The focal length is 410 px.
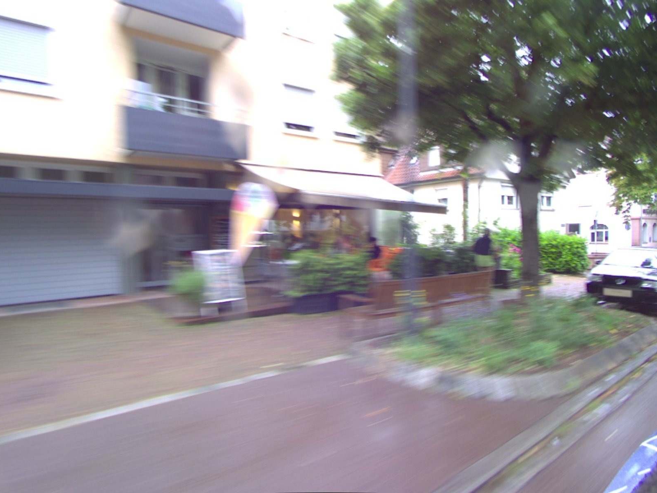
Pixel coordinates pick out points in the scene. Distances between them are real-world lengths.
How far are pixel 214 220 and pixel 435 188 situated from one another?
1662 centimetres

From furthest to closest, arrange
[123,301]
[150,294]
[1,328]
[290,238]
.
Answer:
1. [290,238]
2. [150,294]
3. [123,301]
4. [1,328]

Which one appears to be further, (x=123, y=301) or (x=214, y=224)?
(x=214, y=224)

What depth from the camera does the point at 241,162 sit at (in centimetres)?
1081

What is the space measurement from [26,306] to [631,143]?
11.8 metres

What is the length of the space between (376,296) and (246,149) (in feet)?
19.5

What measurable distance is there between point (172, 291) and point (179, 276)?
1.02 ft

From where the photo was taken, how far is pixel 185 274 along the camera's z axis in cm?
674

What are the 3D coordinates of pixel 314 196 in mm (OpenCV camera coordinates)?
(-301, -1030, 8631)

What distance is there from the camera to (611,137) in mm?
8816

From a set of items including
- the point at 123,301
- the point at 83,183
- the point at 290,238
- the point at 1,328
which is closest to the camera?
the point at 1,328

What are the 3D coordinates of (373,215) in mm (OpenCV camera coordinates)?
(1557, -1042, 14117)

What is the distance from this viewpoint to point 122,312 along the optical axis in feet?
24.2

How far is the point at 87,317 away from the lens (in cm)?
684

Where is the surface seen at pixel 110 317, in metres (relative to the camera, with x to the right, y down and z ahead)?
(-3.75, 1.17, 7.01)

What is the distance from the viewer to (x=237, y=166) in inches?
433

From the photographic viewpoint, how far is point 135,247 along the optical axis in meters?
10.2

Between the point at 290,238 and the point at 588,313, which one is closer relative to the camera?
the point at 588,313

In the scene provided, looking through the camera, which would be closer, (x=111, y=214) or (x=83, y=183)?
(x=83, y=183)

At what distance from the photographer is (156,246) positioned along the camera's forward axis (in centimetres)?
1190

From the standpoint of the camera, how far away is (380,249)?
13.0 m

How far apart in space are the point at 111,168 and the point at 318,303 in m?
6.19

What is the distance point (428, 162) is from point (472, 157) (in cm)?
1556
